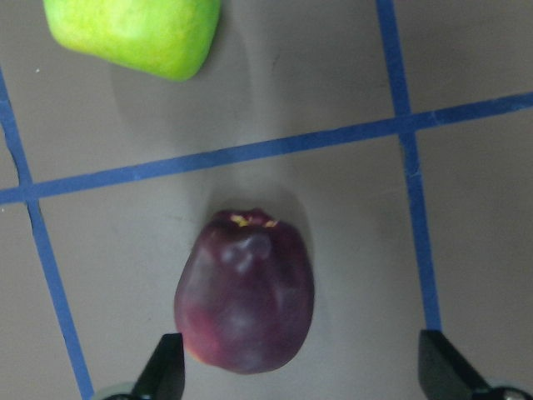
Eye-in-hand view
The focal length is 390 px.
fingers to the apple at x=161, y=37 forward along the tool axis: 30 mm
